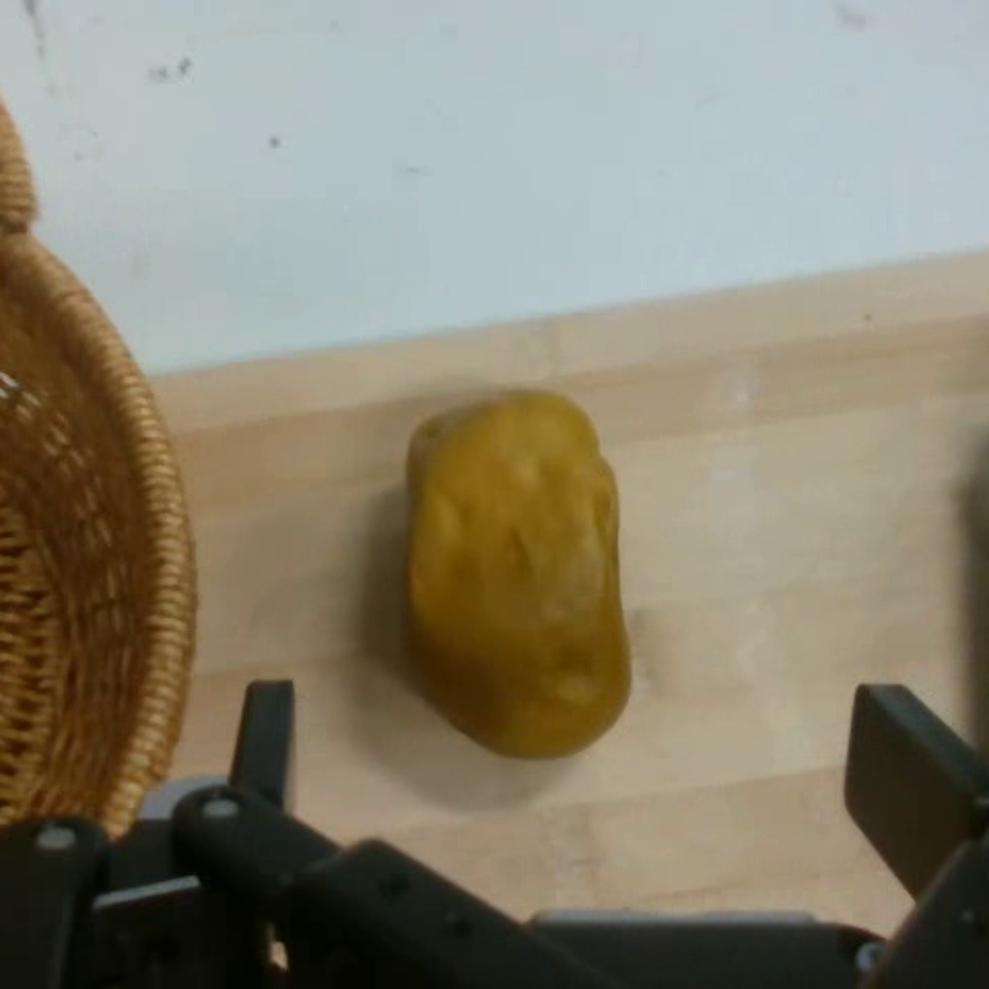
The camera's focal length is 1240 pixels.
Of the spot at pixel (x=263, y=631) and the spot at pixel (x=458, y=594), the spot at pixel (x=458, y=594) is higher.
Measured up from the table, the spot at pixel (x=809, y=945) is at 204 millimetres.
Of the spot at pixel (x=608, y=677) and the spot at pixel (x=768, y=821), the spot at pixel (x=608, y=677) is higher.
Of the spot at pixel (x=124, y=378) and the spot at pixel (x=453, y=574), the spot at pixel (x=124, y=378) is higher.
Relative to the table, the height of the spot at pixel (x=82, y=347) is 79 millimetres.
